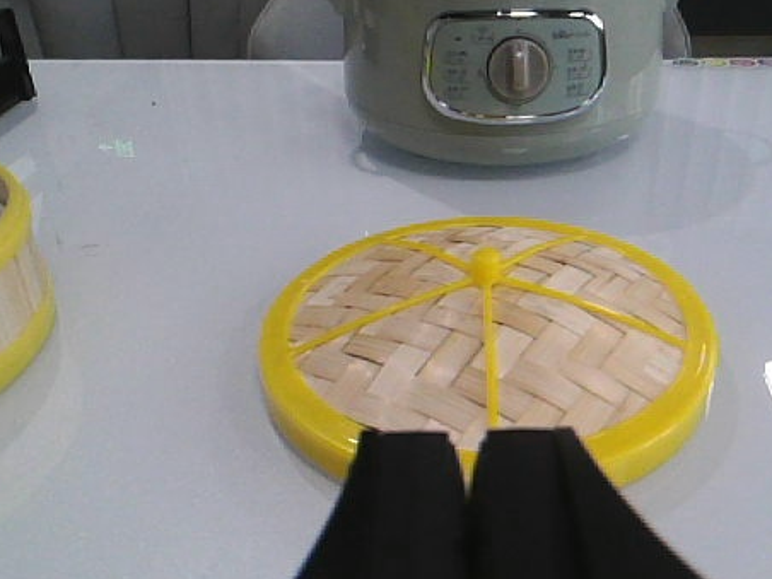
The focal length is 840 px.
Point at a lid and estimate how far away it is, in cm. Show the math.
Position in the image: (467, 327)
Opposite edges: (262, 342), (716, 353)
Apparent size = sqrt((716 - 262)**2 + (353 - 342)**2) = 454 px
True size ~ 21.3 cm
Depth = focal length * true size / apparent size = 840 * 21.3 / 454 = 39.4 cm
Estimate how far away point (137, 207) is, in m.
0.572
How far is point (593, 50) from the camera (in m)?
0.554
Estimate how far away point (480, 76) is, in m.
0.548
